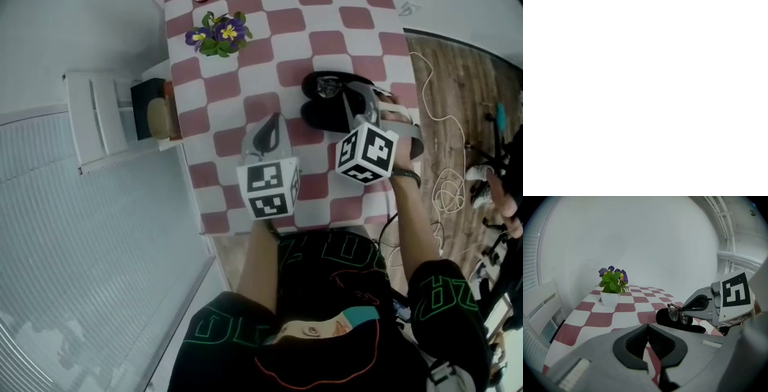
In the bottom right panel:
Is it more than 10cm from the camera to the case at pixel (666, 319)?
yep
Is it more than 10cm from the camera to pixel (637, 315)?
yep
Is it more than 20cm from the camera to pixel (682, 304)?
yep
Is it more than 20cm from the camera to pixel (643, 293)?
yep
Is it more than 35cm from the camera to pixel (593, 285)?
yep
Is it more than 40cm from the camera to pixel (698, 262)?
yep
